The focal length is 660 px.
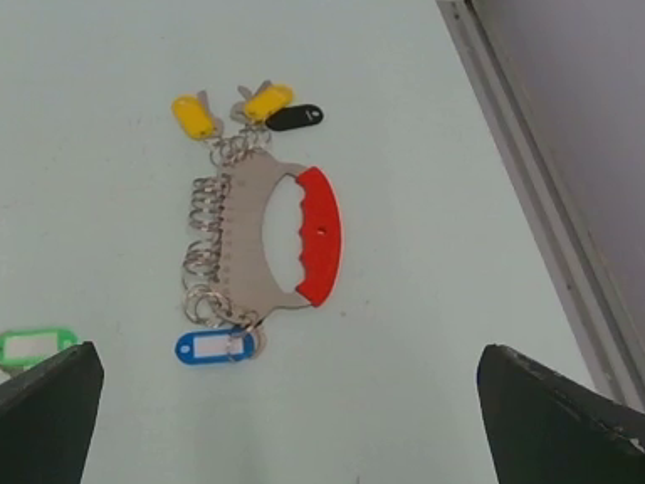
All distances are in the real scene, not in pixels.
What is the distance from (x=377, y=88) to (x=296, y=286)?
205 mm

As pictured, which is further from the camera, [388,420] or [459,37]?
[459,37]

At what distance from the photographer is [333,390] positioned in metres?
0.398

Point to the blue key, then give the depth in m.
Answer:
(214, 348), 0.401 m

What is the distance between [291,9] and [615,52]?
27.1cm

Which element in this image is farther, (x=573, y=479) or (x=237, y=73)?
(x=237, y=73)

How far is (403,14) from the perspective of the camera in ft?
2.004

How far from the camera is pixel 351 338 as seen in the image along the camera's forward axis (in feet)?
1.375

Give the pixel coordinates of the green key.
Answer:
(31, 345)

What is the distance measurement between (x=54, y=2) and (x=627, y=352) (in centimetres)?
53.7

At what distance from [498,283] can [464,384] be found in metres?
0.082

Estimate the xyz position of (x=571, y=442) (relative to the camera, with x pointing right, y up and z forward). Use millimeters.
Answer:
(38, -31, 100)

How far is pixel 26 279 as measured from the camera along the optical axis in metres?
0.415

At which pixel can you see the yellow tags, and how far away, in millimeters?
(192, 116), 505 millimeters

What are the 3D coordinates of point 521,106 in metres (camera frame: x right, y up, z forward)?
(0.175, 0.119, 0.596)

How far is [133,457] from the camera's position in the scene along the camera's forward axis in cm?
36.0

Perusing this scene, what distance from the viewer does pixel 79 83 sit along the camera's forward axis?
51.8 cm

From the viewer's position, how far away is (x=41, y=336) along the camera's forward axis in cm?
39.3

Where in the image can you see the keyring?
(269, 231)

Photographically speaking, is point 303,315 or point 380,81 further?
point 380,81

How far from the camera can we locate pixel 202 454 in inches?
14.40
